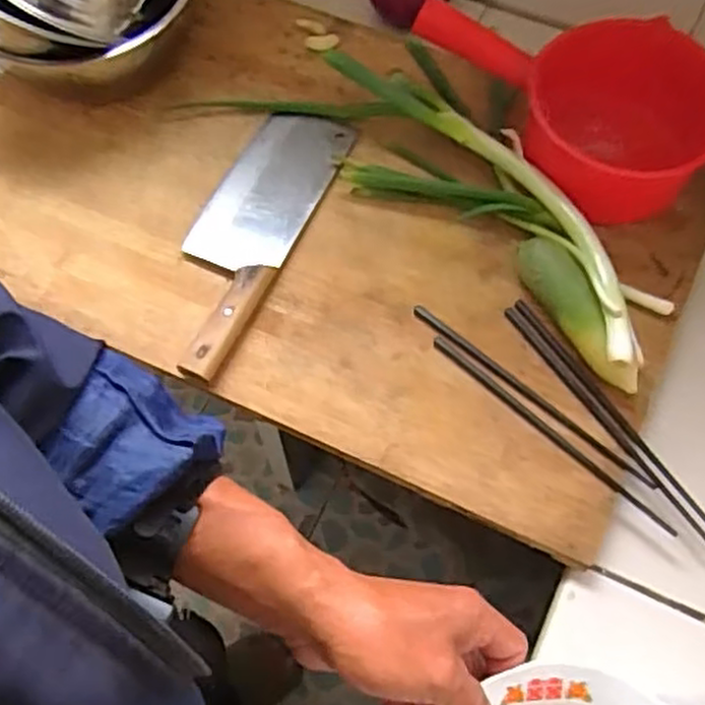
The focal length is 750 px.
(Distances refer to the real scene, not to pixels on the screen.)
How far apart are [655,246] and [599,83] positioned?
0.161 metres

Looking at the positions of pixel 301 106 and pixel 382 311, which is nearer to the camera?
pixel 382 311

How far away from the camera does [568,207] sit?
64.8cm

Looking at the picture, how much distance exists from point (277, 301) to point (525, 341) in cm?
21.7

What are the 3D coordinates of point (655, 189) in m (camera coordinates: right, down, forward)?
(0.254, -0.136, 0.642)

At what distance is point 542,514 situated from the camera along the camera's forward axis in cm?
58.8

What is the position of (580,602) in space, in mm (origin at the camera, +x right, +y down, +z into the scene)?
(175, 193, 579)

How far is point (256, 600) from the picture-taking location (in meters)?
0.382

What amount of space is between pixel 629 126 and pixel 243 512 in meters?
0.551

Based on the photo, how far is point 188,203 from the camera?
27.76 inches

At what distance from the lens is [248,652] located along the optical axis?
4.127ft

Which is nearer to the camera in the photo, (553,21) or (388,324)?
(388,324)

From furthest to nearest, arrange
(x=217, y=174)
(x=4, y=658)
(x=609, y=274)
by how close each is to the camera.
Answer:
(x=217, y=174), (x=609, y=274), (x=4, y=658)

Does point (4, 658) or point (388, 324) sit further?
point (388, 324)

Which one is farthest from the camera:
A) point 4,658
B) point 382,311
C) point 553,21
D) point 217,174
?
point 553,21

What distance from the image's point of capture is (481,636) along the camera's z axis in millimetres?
408

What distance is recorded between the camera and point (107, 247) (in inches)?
27.04

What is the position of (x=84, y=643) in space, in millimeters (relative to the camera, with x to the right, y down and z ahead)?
(-74, 80, 203)

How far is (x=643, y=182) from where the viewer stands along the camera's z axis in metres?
0.630

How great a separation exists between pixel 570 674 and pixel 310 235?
1.399 ft

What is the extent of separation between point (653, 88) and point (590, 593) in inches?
17.74

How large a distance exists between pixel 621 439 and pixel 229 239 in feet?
1.247

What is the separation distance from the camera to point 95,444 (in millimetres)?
361
